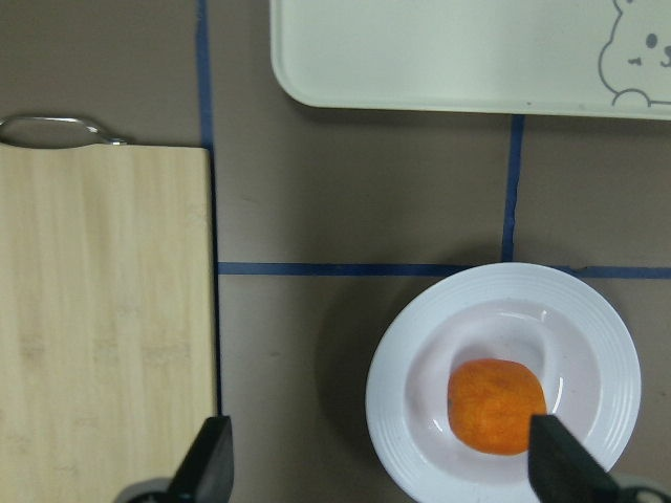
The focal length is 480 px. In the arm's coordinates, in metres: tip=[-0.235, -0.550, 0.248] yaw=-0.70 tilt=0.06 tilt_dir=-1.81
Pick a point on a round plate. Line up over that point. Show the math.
Round plate: at (532, 314)
Spot straight below the gripper: (345, 274)
Error right in the picture ~ 0.155 m
Error up in the picture ~ -0.033 m
Picture right, in the arm's axes = (cos(yaw), sin(yaw)) = (cos(-0.70), sin(-0.70)) = (0.765, -0.644)
Picture up, in the arm's axes = (-sin(yaw), cos(yaw)) = (0.644, 0.765)
Move = error right * picture right + error up * picture up = 0.155 * (0.765, -0.644) + (-0.033) * (0.644, 0.765) = (0.097, -0.125) m
Target = tip + move = (-0.235, -0.550) + (0.097, -0.125) = (-0.138, -0.675) m
Distance to move = sqrt(0.097**2 + (-0.125)**2) = 0.158 m
Lined up before the move (within 0.02 m)? 0.158 >= 0.02, so no
